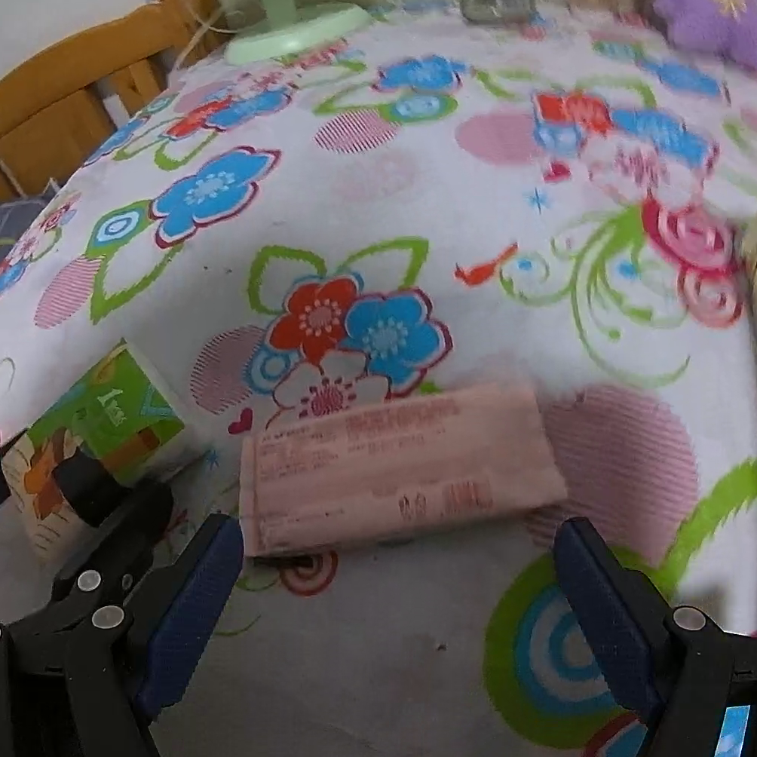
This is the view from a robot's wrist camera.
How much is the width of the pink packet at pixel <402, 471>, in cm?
My estimate is 3.9 cm.

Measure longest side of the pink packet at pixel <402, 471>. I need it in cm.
close to 9.3 cm

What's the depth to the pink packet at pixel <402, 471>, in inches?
Looks like 5.0 in.

